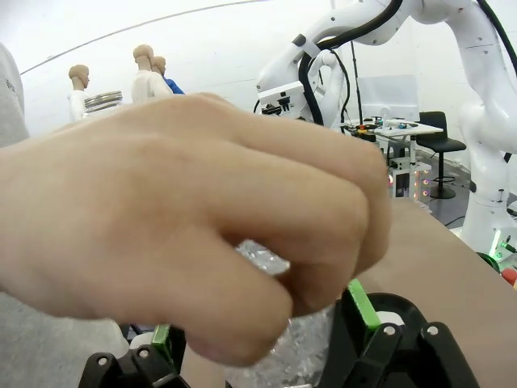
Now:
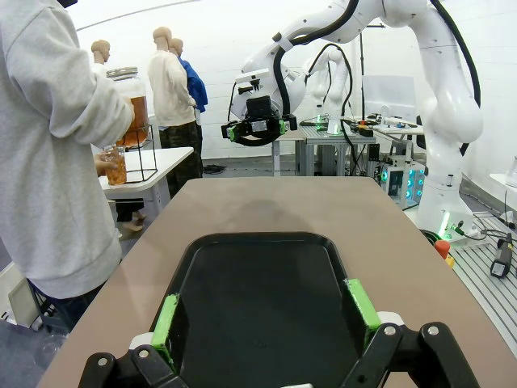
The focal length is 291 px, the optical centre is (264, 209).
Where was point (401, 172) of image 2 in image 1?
[407, 175]
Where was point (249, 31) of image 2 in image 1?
[232, 43]
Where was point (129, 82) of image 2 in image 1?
[114, 110]
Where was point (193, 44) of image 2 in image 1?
[176, 61]
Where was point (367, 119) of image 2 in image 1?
[364, 122]
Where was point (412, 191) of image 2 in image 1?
[418, 192]
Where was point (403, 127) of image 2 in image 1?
[405, 127]
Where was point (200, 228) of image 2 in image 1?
hidden
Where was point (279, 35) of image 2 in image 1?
[301, 37]
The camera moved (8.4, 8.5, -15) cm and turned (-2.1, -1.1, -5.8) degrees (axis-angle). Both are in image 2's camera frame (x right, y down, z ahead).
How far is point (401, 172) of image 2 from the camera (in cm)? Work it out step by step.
Match in image 1: (407, 175)
Lens distortion: too large to triangulate
Estimated depth ~ 268.1 cm
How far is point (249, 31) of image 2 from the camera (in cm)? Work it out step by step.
Match in image 1: (232, 43)
Lens distortion: too large to triangulate
Estimated depth ~ 331.3 cm
